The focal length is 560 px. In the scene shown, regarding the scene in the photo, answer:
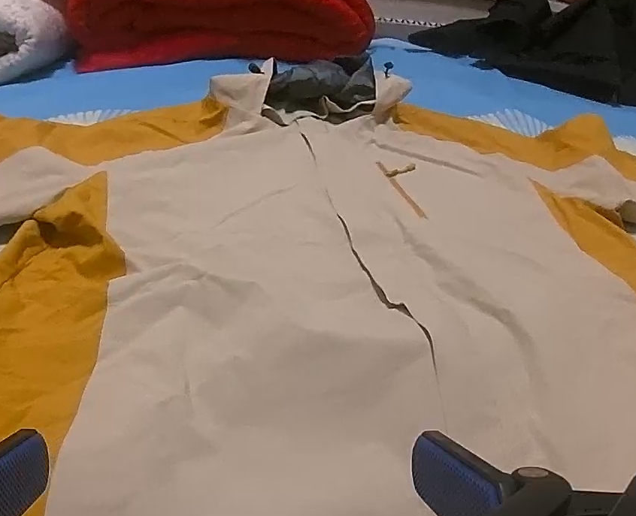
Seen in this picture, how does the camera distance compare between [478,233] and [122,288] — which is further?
[478,233]

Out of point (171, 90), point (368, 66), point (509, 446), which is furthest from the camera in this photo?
point (171, 90)

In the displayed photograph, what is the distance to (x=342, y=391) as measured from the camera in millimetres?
309

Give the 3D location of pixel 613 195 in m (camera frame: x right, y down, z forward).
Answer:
(0.341, -0.076, 0.575)

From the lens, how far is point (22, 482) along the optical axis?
0.101 meters

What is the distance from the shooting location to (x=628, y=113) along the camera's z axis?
3.245ft

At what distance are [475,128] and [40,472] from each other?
73.2 cm

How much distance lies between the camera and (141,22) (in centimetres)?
93.8

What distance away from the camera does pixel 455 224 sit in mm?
504

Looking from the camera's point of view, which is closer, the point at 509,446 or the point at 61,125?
the point at 509,446

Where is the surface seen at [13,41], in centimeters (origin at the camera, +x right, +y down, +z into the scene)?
(-55.3, -42.3, 87.8)

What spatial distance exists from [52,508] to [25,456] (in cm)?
16.4

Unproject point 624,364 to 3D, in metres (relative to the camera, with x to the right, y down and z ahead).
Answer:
(0.225, 0.071, 0.355)

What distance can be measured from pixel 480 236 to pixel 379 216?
0.095 metres

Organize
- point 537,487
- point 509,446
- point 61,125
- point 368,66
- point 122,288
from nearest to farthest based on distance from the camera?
point 537,487
point 509,446
point 122,288
point 61,125
point 368,66

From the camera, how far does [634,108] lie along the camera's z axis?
40.38 inches

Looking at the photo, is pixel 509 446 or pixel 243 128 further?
pixel 243 128

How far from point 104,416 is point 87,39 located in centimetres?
88.4

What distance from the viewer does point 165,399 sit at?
29.7 centimetres

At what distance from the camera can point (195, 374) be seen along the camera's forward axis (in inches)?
12.38

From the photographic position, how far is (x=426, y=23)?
1.451 meters

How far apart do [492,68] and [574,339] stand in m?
0.916

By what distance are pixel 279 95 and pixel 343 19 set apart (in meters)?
0.374
